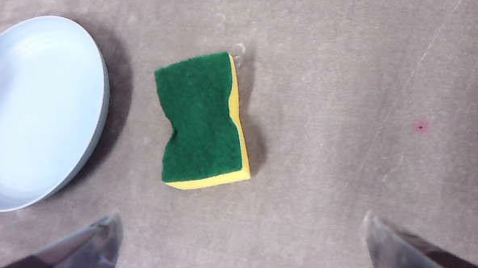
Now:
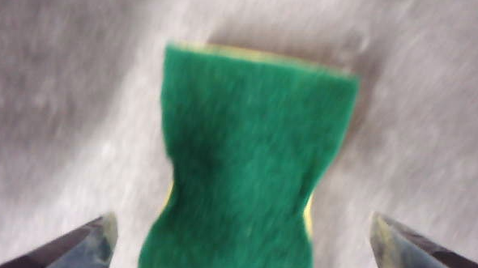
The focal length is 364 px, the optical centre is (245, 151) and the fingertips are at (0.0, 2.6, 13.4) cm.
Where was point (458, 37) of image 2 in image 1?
[281, 30]
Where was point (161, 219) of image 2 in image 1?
[169, 141]
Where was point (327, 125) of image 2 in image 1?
[222, 72]
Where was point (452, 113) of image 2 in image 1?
[291, 59]
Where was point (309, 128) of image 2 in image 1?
[214, 74]
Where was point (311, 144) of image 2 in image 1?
[217, 82]
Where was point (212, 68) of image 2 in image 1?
[172, 69]
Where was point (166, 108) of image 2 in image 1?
[160, 95]
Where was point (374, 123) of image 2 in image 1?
[259, 78]
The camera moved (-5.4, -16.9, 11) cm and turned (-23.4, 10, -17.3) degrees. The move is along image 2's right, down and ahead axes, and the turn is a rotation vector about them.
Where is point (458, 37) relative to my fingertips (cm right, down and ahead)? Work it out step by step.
Match in image 1: (281, 30)
Lens distortion: small
With the camera's turn undone = (281, 30) rotated by (23.4, -10, 17.3) degrees = (288, -157)
Shift in y = -157 - 37 = -194 px
Pixels from centre = -157 - 151 = -308 px
Depth = (focal length × move down - pixels from centre × move ahead) / shift = (364 × (-16.9) - (-308) × 11) / (-194) = (-6151.6 - (-3388)) / (-194) = -2763.6 / (-194) = 14.2 cm
Right of the camera = (x - centre x) × depth / focal length = (458 - 245) × 14.2 / 364 = 8.3 cm
Down from the camera = (y - centre y) × depth / focal length = (37 - 151) × 14.2 / 364 = -4.4 cm
Offset = (right, down, depth) - fingertips = (8.3, -4.4, 14.2) - (0.0, 2.6, 13.4) = (8.3, -7.0, 0.8) cm
Between the fingers? no
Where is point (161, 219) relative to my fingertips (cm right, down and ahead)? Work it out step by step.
Match in image 1: (169, 141)
Lens distortion: small
With the camera's turn undone = (169, 141) rotated by (23.4, -10, 17.3) degrees = (119, -60)
Shift in y = -60 - 219 = -279 px
Pixels from centre = -60 - 151 = -211 px
Depth = (focal length × move down - pixels from centre × move ahead) / shift = (364 × (-16.9) - (-211) × 11) / (-279) = (-6151.6 - (-2321)) / (-279) = -3830.6 / (-279) = 13.7 cm
Right of the camera = (x - centre x) × depth / focal length = (161 - 245) × 13.7 / 364 = -3.2 cm
Down from the camera = (y - centre y) × depth / focal length = (219 - 151) × 13.7 / 364 = 2.6 cm
Offset = (right, down, depth) - fingertips = (-3.2, 2.6, 13.7) - (0.0, 2.6, 13.4) = (-3.2, 0.0, 0.3) cm
Between the fingers? maybe
